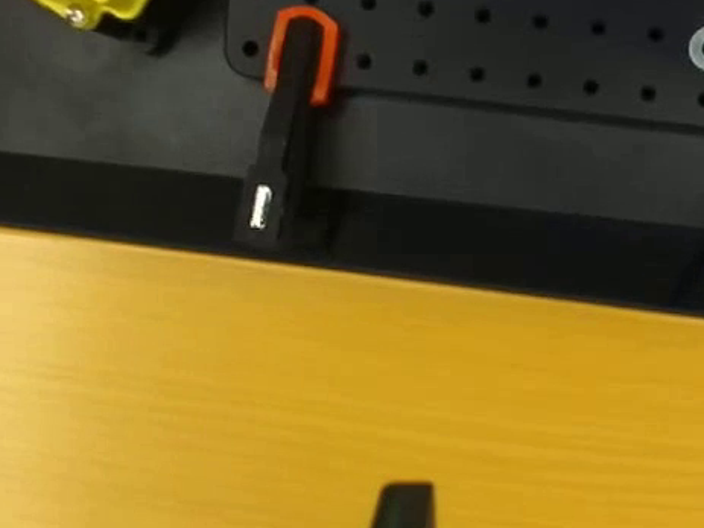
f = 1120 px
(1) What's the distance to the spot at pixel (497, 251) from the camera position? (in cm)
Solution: 54.3 centimeters
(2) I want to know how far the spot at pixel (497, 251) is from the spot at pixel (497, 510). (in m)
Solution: 0.127 meters
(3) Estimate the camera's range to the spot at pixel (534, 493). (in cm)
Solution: 49.6 centimeters
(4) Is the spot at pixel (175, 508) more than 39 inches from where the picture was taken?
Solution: No
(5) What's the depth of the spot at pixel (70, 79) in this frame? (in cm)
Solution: 57.5 centimeters
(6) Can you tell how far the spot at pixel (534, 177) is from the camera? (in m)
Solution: 0.523 meters
